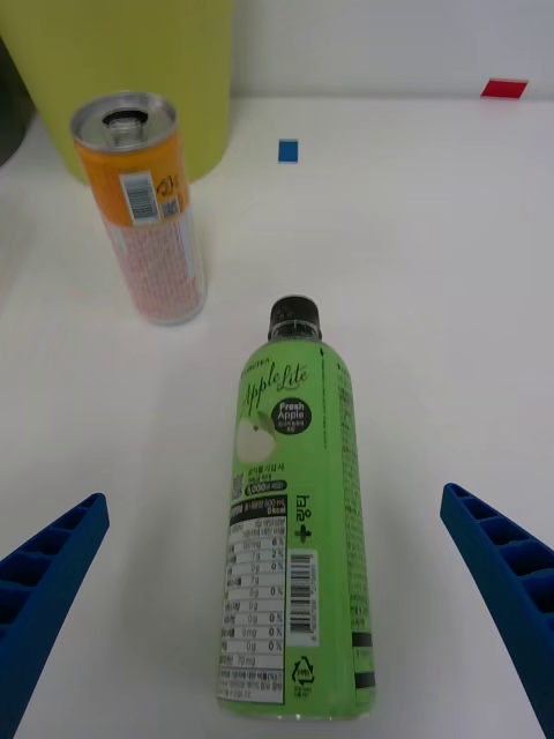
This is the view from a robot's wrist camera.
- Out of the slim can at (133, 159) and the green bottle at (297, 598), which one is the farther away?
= slim can
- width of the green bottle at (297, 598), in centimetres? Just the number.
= 5.8
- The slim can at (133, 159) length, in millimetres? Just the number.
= 135
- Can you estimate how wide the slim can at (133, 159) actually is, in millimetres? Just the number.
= 47
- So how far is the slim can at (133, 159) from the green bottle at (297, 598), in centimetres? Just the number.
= 20.3
